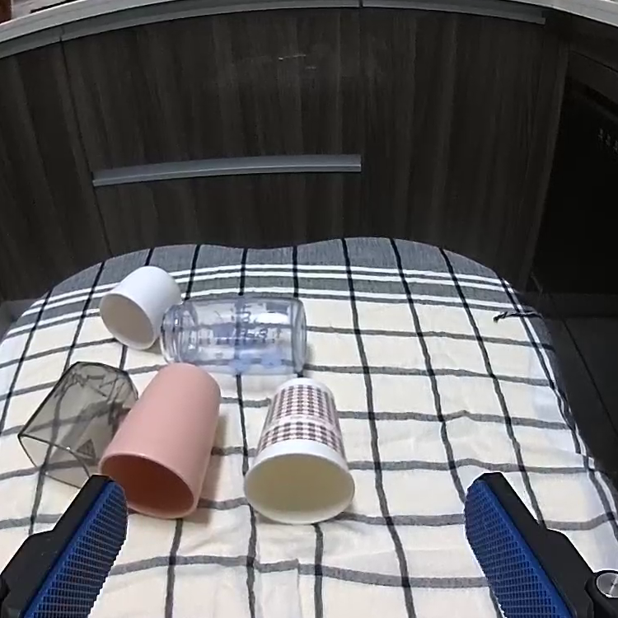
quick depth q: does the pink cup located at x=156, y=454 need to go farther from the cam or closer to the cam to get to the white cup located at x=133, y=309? Farther.
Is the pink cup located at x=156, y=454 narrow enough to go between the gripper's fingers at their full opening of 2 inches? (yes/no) No.
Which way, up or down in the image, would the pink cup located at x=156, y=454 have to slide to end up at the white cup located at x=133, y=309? Up.
